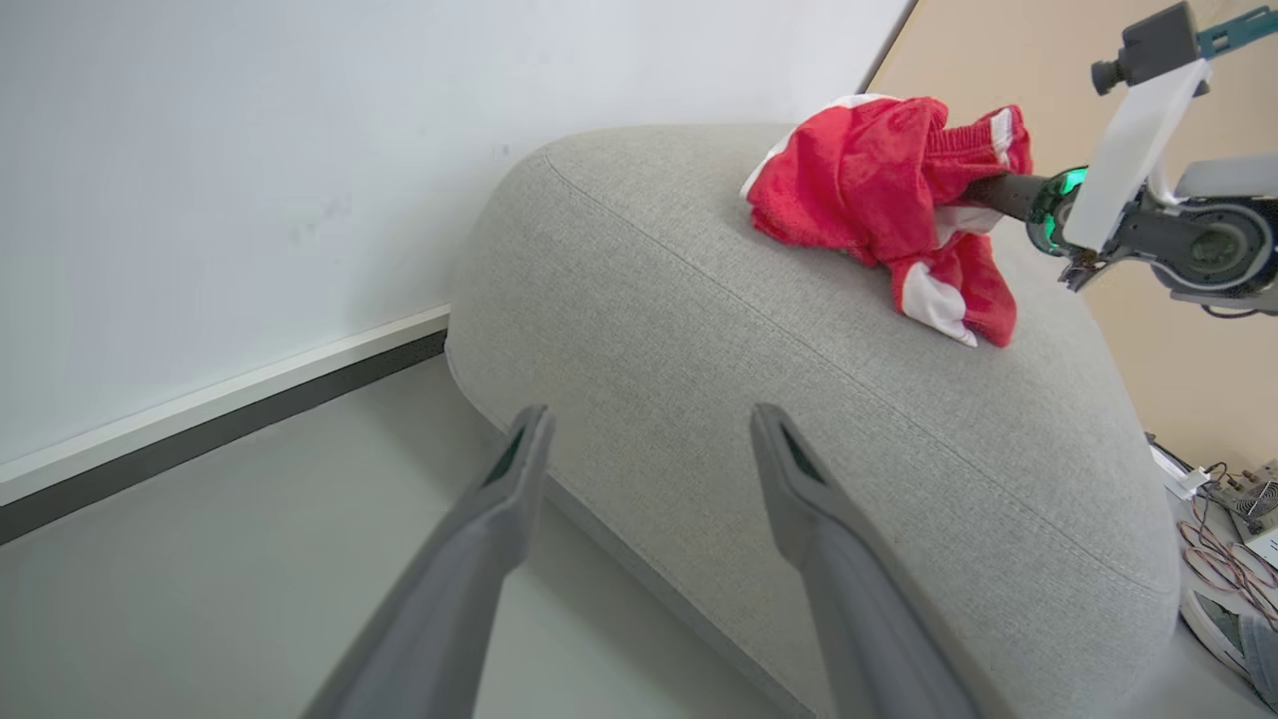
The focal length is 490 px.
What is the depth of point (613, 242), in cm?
32.2
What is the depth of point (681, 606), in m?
0.397
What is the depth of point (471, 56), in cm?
40.1
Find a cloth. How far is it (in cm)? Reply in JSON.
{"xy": [854, 186], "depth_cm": 28.5}
